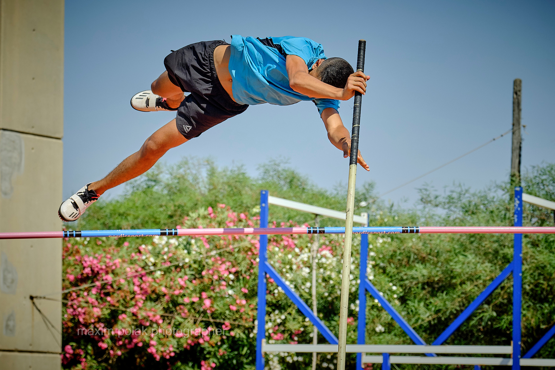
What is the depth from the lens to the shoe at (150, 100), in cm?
1005.0
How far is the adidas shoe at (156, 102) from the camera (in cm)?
1005.0
